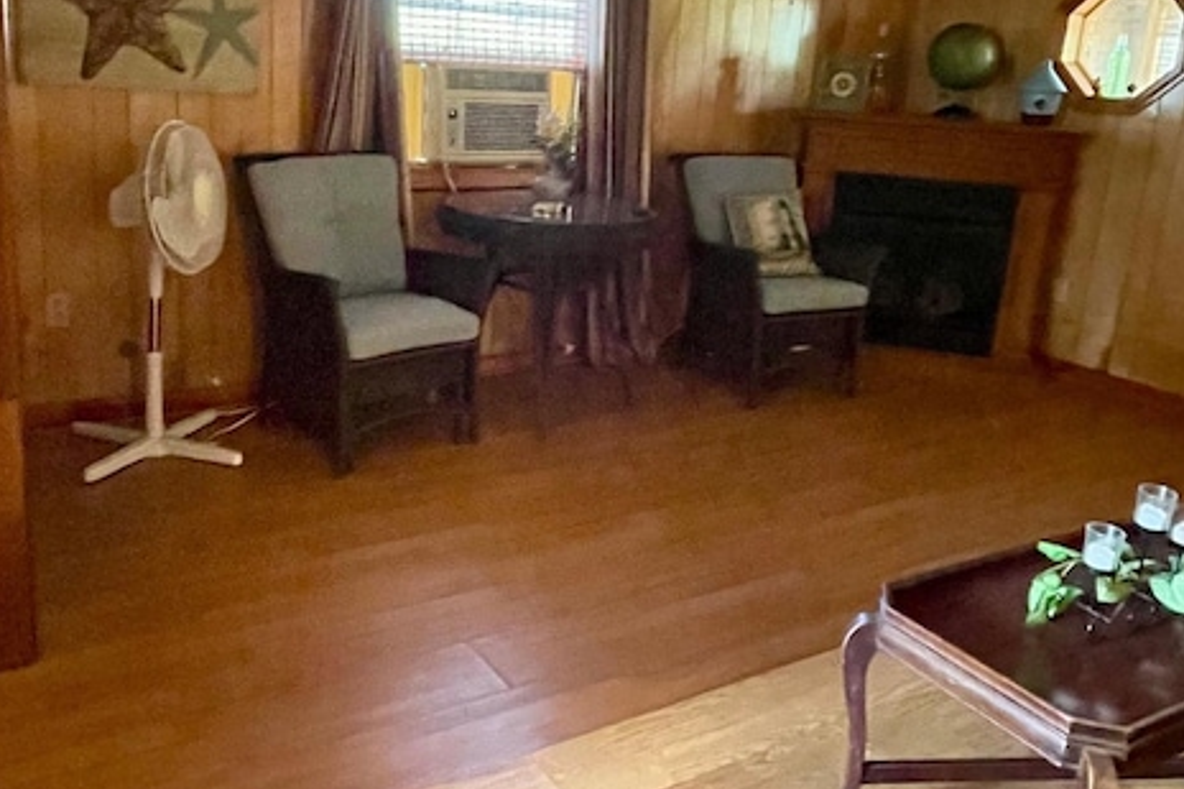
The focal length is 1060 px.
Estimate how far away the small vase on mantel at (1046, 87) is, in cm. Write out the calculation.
Opposite edges: (1045, 60), (1045, 124)
Real span ≈ 28.6 cm
Span in the image = 124 - 60 = 64 px
Depth = focal length × real span / span in the image = 1060 × 28.6 / 64 = 473.7 cm
